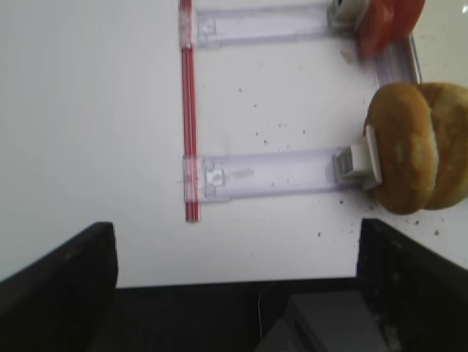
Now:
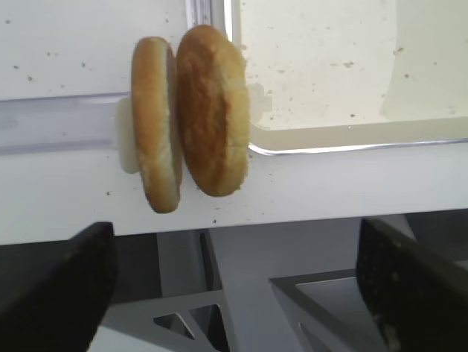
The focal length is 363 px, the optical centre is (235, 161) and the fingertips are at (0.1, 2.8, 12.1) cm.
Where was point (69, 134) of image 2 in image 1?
[292, 180]
